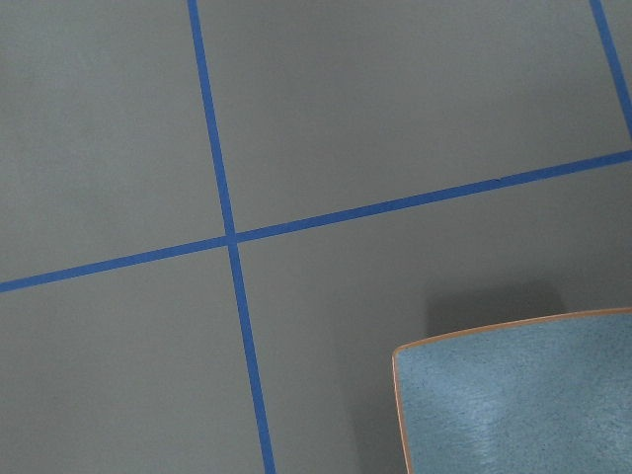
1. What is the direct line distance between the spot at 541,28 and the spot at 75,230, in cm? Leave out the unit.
53.2
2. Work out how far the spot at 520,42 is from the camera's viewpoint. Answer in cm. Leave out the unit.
47.1
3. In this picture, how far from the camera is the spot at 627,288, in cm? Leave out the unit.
43.0
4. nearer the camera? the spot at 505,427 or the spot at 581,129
spot at 505,427
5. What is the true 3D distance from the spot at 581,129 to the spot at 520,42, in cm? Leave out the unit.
10.9
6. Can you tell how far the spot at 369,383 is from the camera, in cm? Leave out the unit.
43.9
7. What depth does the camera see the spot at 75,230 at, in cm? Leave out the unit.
48.7
